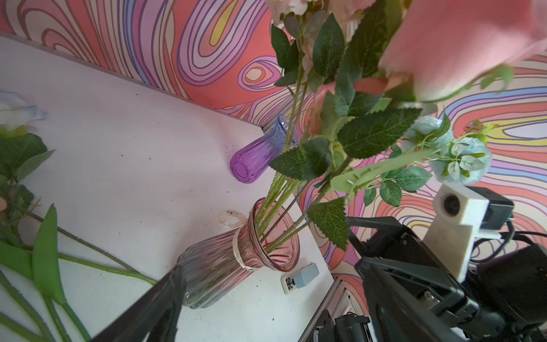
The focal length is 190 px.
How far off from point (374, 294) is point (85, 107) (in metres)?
0.533

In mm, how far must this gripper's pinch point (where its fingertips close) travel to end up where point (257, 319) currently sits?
416

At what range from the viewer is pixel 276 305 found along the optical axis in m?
0.475

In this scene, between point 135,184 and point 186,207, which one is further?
point 186,207

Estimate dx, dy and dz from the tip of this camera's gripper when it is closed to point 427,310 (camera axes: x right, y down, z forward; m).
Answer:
(0.053, -0.005, -0.028)

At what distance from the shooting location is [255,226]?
9.63 inches

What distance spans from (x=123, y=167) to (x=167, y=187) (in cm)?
8.5

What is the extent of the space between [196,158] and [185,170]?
57mm

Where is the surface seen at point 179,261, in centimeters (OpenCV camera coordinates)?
(-16.7, 15.2, 33.4)

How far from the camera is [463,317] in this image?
17.6cm

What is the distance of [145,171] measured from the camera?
1.311 feet

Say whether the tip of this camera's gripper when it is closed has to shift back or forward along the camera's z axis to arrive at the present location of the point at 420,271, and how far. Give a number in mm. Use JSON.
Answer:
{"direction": "forward", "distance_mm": 82}

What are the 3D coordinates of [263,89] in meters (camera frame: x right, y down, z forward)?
(-0.049, -0.307, 0.799)

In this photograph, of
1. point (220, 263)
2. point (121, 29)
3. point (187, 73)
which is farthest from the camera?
point (187, 73)

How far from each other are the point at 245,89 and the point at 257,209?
60.5 cm

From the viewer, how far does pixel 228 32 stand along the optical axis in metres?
0.553

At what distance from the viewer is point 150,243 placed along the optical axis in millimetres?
338

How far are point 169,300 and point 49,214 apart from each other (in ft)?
0.923

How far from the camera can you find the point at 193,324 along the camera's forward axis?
1.070ft

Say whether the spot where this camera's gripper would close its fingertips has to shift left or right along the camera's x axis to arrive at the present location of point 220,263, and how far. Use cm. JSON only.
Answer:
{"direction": "left", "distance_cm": 8.1}

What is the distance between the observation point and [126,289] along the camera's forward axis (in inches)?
11.21

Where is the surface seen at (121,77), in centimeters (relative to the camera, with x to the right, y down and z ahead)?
(-39.7, -21.9, 49.3)

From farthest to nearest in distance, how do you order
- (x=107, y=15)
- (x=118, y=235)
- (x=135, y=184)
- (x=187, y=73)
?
(x=187, y=73), (x=107, y=15), (x=135, y=184), (x=118, y=235)

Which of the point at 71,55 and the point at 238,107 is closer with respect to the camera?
the point at 71,55

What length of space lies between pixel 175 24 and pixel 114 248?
0.486 m

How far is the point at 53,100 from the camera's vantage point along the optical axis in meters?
0.340

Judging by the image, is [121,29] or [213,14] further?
[213,14]
